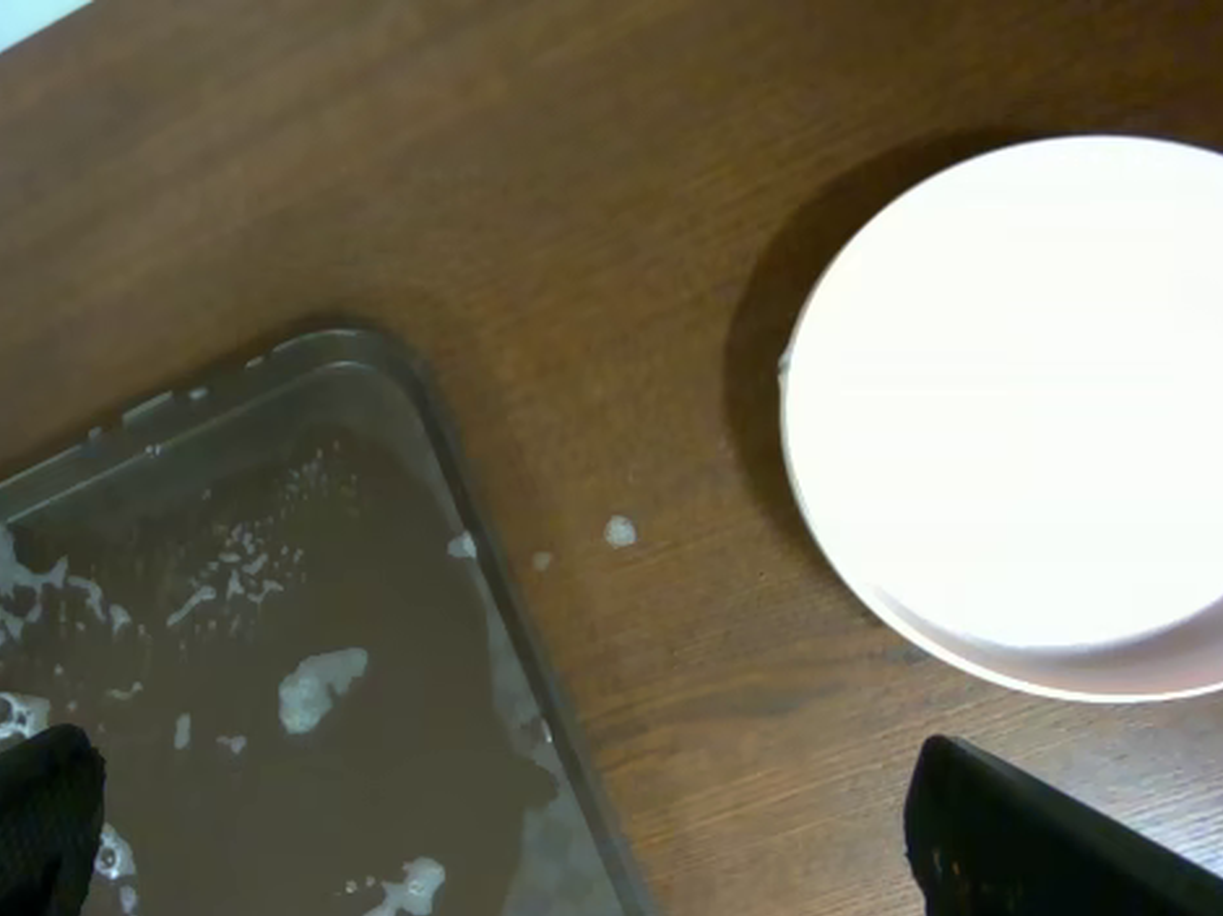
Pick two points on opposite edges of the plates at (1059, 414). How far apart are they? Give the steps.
Actual span ≈ 19.3 cm
Opposite edges: (1059, 139), (1059, 698)
Apparent span = 698 − 139 = 559 px
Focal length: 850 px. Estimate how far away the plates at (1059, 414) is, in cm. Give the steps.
Depth = focal length × actual span / apparent span = 850 × 19.3 / 559 = 29.3 cm
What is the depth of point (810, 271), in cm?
32.8
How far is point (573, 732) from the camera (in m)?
0.316
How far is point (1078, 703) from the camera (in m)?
0.287
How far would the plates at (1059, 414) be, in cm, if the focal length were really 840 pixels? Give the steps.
Depth = focal length × actual span / apparent span = 840 × 19.3 / 559 = 29.0 cm
